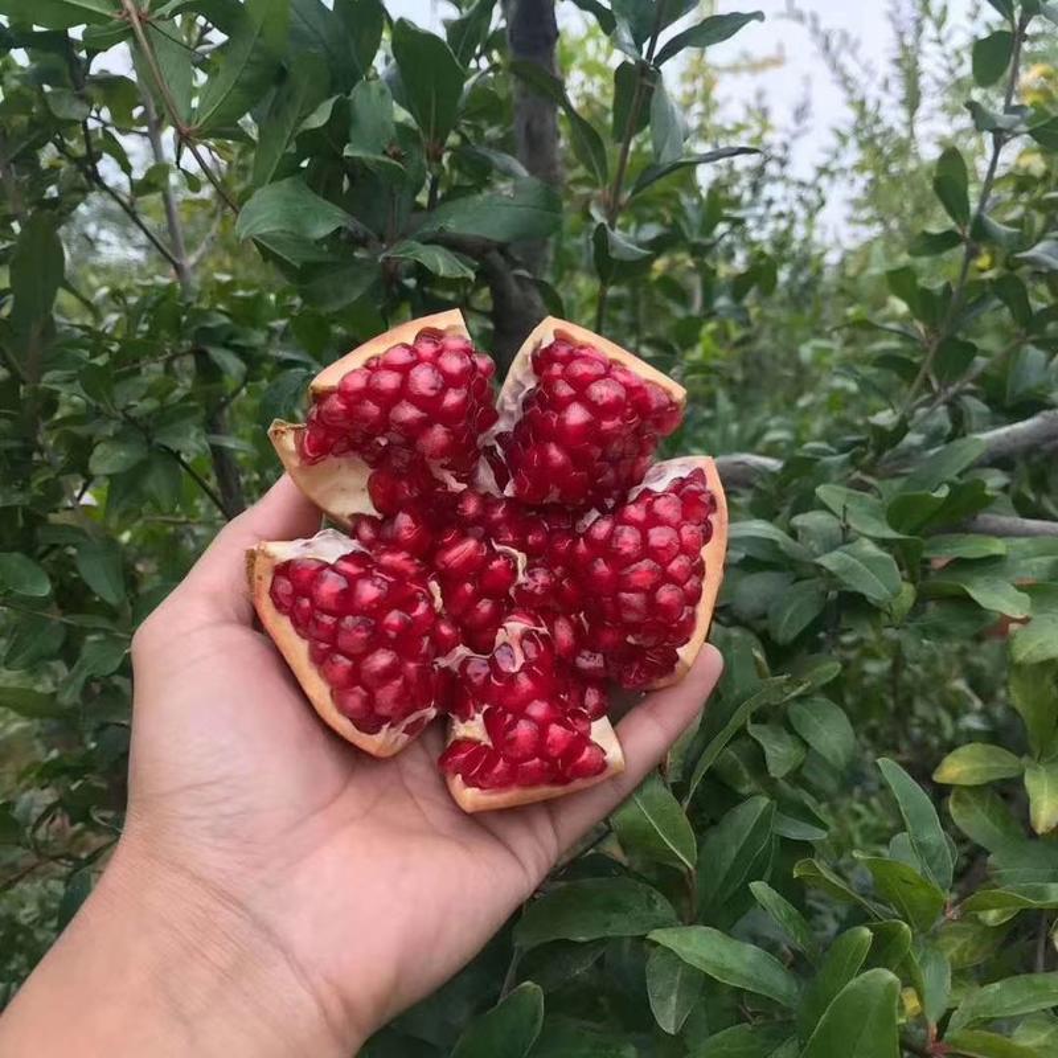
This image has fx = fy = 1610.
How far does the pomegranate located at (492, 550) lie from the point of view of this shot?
38.0 centimeters

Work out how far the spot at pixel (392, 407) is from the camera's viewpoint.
35.6 centimeters

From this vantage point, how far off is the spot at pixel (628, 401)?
36.6 centimeters

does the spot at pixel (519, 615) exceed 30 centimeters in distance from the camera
yes

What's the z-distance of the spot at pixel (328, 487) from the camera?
37.5 centimeters

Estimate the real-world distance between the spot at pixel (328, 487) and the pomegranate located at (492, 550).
4.1 centimeters

